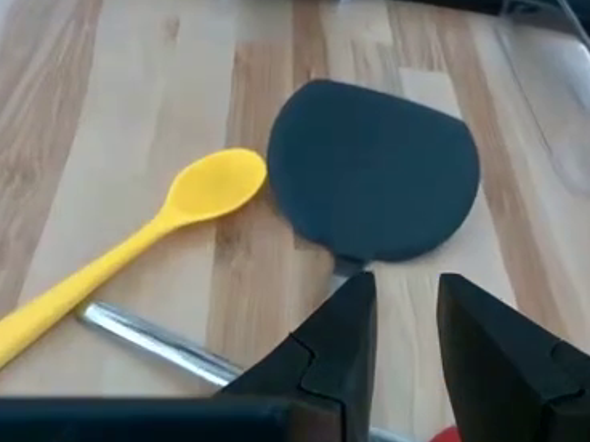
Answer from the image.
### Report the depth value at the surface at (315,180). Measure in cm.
30.9 cm or so.

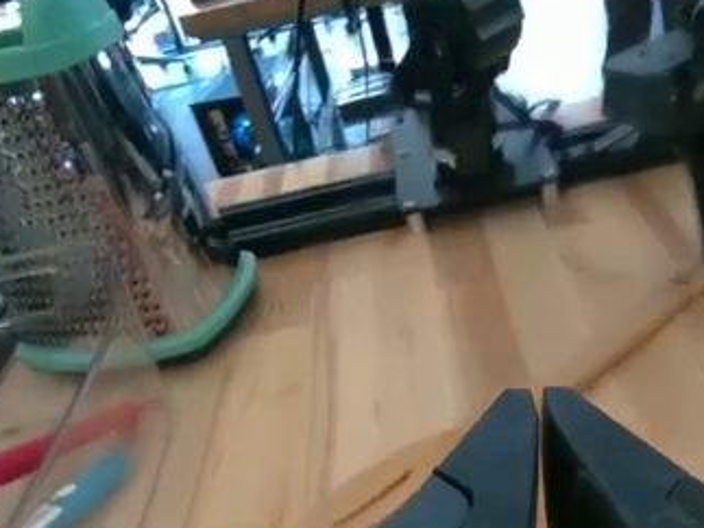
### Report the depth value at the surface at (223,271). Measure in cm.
51.8 cm or so.

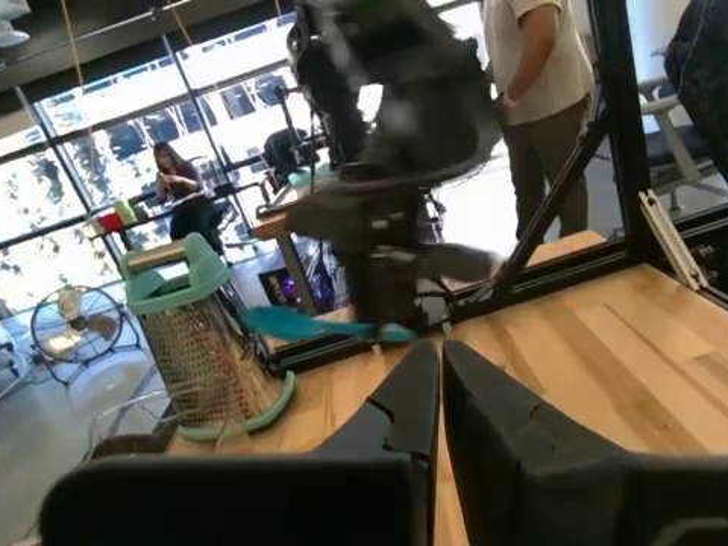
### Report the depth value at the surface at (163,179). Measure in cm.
412.9 cm or so.

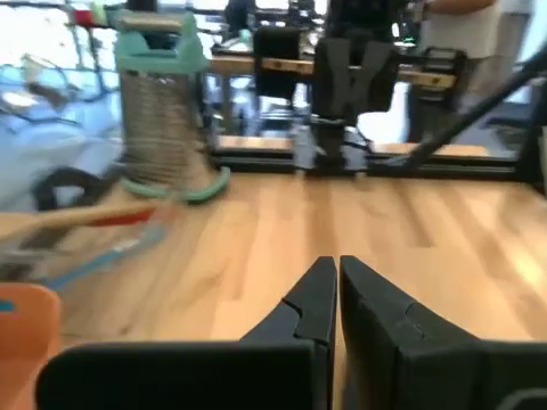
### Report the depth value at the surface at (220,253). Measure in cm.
46.5 cm or so.

